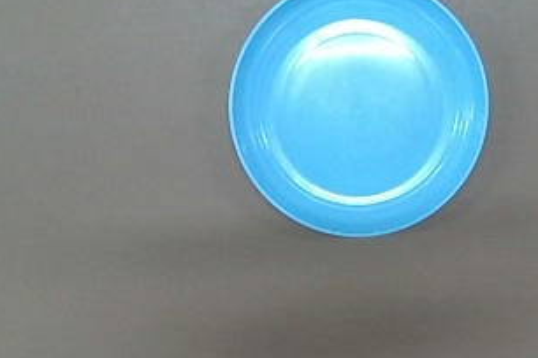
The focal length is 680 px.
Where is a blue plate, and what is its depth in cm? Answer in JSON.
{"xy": [357, 83], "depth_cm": 53.2}
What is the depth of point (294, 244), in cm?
56.8
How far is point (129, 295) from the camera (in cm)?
57.9
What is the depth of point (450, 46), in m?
0.516
